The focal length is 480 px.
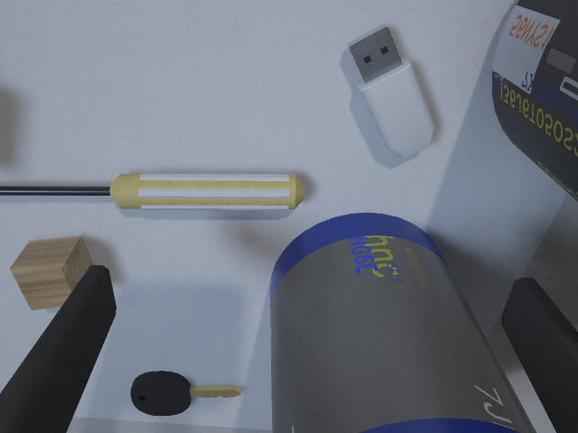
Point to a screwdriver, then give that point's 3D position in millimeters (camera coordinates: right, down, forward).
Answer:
(187,191), at (-32, -8, 152)

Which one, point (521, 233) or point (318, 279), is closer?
point (318, 279)

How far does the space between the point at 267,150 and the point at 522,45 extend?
0.08 metres

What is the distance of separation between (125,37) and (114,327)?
11.7 cm

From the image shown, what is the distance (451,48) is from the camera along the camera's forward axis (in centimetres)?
14.4

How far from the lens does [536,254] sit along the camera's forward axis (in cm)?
18.8

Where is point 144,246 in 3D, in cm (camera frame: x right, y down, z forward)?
(-5.3, 1.1, 17.7)

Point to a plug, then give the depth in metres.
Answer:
[392, 93], 0.140 metres

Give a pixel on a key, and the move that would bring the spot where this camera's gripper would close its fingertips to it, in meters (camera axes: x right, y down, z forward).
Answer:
(172, 392), offset (-0.059, 0.059, 0.088)

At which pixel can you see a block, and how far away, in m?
(51, 271), 0.158 m

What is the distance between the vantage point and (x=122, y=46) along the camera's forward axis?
13.9 centimetres

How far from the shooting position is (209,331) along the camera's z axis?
201 millimetres

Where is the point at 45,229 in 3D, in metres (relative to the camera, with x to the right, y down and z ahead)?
(-0.087, 0.005, 0.171)

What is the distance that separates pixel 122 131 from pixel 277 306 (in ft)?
0.25

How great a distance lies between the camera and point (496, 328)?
209mm

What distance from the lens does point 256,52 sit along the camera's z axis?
142 millimetres

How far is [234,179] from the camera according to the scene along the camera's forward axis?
15.5 cm

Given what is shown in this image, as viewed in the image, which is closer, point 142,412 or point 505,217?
point 505,217

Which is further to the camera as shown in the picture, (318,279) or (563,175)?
(318,279)

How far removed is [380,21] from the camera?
0.14 meters

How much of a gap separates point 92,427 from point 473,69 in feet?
0.75
